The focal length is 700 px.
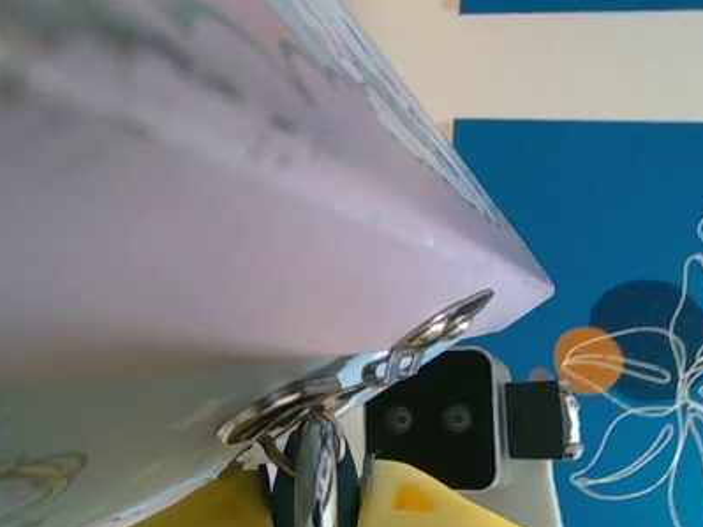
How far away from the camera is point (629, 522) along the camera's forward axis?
634 mm

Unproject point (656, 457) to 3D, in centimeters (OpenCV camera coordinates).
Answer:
(27.2, 17.3, 63.7)

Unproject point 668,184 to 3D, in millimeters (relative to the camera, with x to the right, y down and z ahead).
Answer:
(297, -75, 667)

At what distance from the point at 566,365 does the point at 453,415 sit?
0.481 metres

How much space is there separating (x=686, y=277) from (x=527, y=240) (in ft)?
0.474

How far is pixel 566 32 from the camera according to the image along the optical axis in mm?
700

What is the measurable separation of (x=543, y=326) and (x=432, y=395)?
0.478m

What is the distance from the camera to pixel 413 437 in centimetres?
21.3

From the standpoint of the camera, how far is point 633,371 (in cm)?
65.0

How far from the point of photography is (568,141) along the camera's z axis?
0.685 m

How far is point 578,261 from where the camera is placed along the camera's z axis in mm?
669

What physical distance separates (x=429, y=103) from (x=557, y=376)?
29.5cm

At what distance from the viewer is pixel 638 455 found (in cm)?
64.0

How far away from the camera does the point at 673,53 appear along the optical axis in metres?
0.682

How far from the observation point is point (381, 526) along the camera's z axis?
75 mm

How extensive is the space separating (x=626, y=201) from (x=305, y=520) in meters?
0.660

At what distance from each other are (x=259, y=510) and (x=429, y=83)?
0.672 m

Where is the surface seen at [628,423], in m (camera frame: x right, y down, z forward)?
(0.250, 0.145, 0.644)
